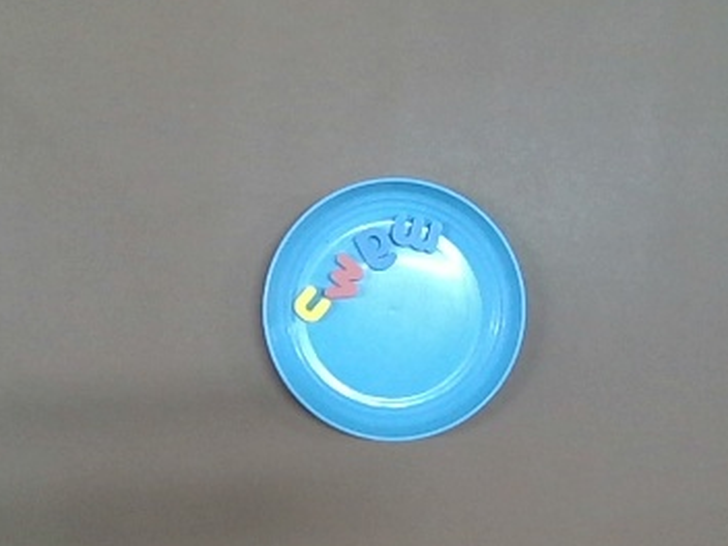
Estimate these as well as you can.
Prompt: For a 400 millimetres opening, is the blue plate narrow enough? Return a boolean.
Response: true

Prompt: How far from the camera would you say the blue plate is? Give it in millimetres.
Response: about 619 millimetres

